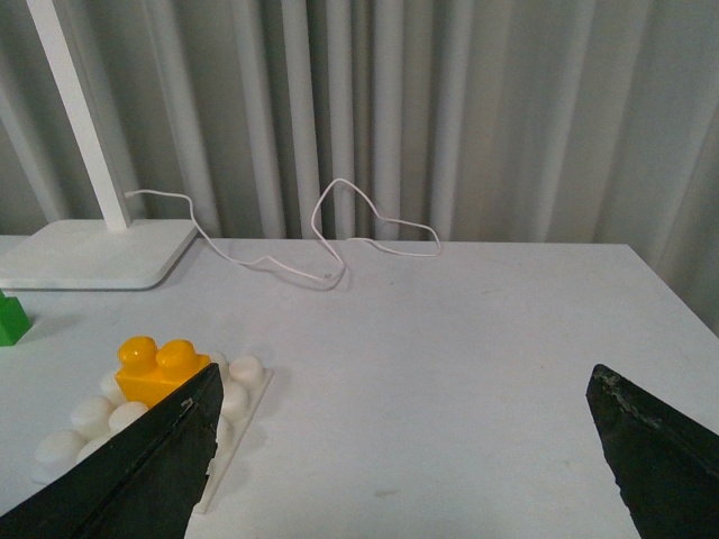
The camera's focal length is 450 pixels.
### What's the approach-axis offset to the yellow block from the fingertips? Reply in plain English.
6.1 inches forward.

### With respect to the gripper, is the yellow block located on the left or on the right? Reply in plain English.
Confirmed: left.

